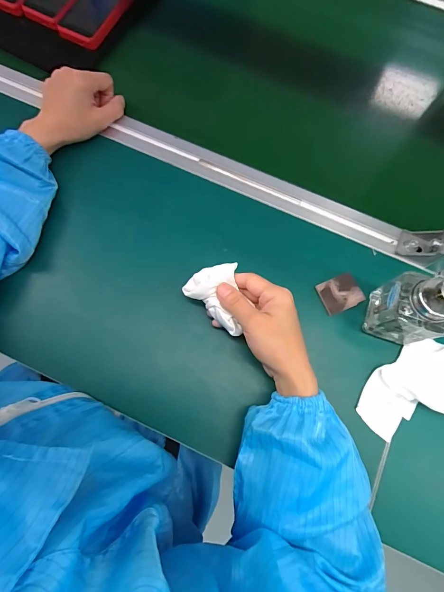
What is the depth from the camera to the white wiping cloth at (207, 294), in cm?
33.6
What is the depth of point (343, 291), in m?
0.376
